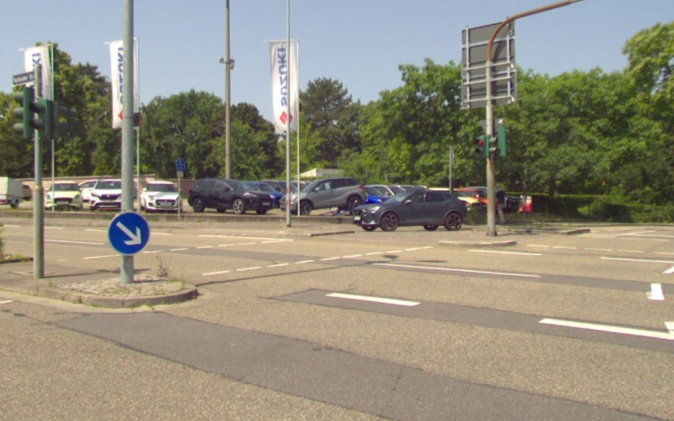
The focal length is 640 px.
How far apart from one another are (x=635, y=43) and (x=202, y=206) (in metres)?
42.6

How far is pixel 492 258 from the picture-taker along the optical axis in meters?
13.4

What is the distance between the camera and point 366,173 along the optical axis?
165 ft

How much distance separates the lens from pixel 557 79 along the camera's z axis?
133 feet

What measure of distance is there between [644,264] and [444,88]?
20496 millimetres

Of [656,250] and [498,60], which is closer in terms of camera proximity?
[656,250]

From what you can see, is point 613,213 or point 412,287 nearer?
point 412,287

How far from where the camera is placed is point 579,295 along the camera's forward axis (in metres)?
8.81

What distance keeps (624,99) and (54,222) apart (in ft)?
111

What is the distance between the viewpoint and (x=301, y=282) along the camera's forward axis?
9.97m

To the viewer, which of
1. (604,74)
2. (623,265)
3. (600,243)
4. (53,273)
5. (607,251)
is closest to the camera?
(53,273)

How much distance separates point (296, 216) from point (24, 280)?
20.1 meters

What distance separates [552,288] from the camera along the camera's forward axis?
942 cm

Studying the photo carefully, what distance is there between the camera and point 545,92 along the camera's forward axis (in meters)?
38.4

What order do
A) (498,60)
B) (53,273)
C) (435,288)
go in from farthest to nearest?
(498,60) → (53,273) → (435,288)

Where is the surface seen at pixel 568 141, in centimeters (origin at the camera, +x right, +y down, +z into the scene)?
(1289, -378, 3672)

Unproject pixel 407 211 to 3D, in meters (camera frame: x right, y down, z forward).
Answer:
(2.49, 0.04, 23.34)

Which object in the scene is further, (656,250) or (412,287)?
(656,250)

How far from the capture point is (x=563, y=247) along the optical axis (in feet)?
52.4

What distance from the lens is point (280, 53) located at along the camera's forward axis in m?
28.6

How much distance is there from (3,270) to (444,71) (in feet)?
78.0

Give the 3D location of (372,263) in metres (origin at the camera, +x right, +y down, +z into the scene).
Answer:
(0.67, 1.00, 12.74)

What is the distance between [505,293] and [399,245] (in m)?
7.65
